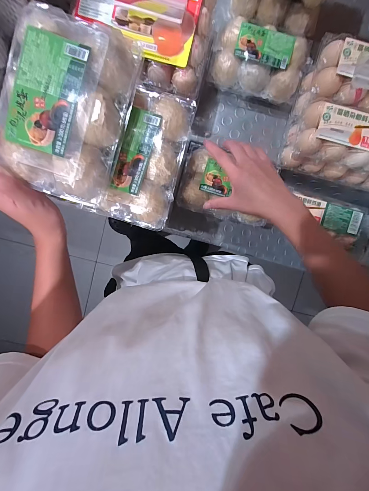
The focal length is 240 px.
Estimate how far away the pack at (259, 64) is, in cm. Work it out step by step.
Opposite edges: (216, 48), (302, 76)
True size: about 17.2 cm
Size in the image = sqrt((302 - 216)^2 + (76 - 48)^2) = 90 px
Distance = focal length * true size / size in the image = 240 * 17.2 / 90 = 45.9 cm
